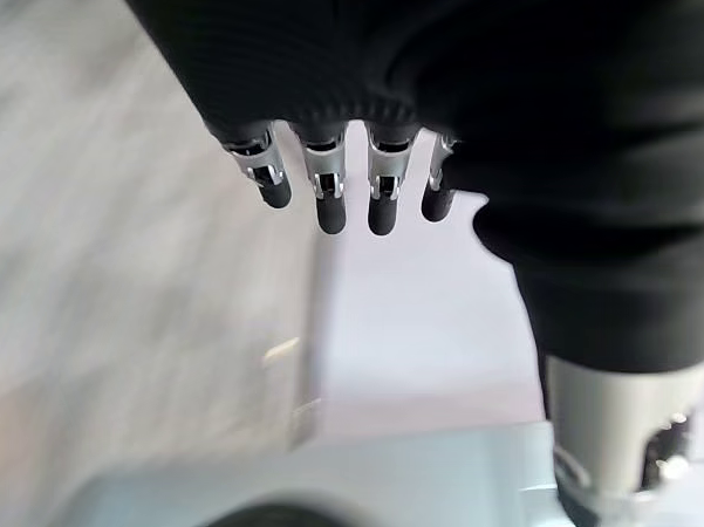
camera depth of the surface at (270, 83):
7.7 cm
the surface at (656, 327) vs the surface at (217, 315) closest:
The surface at (656, 327)
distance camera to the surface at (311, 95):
7.9 cm
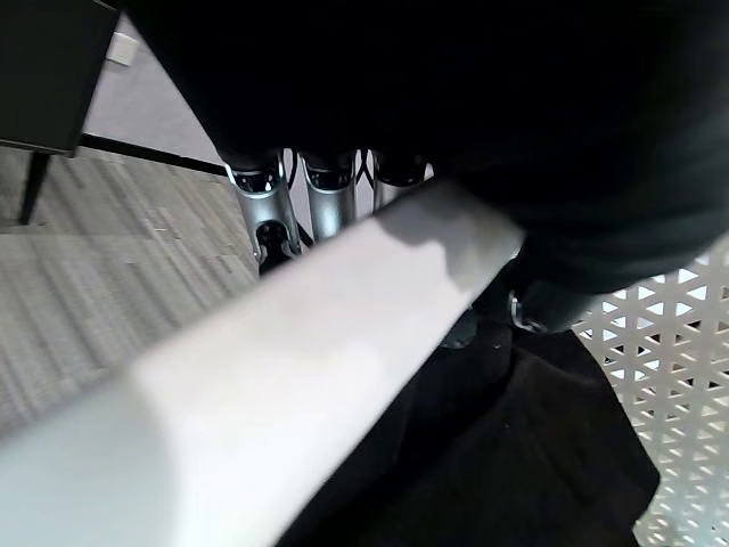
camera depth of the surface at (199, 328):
6.4 cm
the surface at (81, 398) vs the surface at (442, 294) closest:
The surface at (81, 398)
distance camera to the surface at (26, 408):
65.2 cm
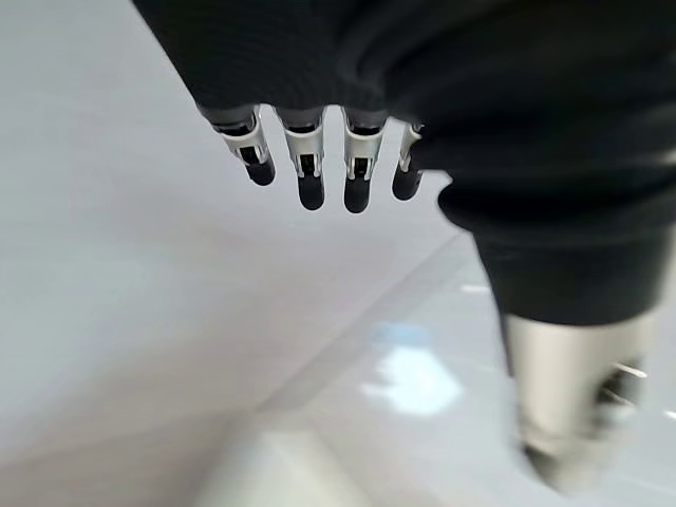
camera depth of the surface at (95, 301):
48.5 cm
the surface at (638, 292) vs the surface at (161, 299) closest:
The surface at (638, 292)
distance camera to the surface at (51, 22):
53.7 cm
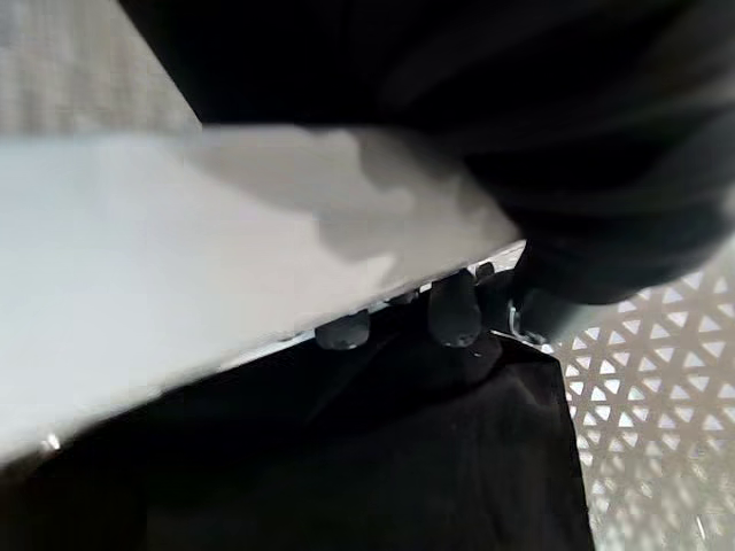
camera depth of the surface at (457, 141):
6.5 cm
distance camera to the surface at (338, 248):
6.4 cm
